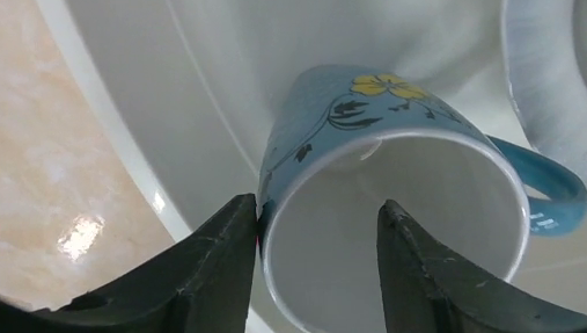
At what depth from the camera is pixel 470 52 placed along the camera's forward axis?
22.7 centimetres

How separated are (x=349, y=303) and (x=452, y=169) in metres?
0.06

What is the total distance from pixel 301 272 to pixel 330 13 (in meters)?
0.12

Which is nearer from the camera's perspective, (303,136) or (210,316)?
(210,316)

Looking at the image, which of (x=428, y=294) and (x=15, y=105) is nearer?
(x=428, y=294)

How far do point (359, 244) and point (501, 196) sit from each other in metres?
0.05

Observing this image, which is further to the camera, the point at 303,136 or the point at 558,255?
the point at 558,255

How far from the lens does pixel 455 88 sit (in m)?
0.23

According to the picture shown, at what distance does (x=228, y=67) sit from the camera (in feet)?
0.73

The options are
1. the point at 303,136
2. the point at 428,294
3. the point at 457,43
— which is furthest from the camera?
the point at 457,43

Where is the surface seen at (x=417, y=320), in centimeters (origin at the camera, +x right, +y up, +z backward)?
(2.2, -2.7, -8.9)

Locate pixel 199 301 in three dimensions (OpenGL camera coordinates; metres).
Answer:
(-0.015, -0.021, -0.080)

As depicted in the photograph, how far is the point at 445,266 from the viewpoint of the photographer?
0.307 ft

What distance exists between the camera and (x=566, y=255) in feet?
0.81

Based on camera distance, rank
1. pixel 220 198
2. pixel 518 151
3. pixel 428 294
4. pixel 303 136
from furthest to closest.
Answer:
pixel 220 198 → pixel 518 151 → pixel 303 136 → pixel 428 294

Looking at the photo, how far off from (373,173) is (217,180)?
0.205ft

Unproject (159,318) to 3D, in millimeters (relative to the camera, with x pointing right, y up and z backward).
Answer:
(-18, -20, -67)

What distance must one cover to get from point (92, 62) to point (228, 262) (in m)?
0.08

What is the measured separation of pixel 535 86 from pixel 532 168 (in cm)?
4.2

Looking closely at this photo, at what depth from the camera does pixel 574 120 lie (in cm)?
20.7

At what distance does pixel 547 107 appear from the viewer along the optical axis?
20.1 centimetres

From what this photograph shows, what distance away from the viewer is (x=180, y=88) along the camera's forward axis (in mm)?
196

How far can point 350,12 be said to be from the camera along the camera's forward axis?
0.22m
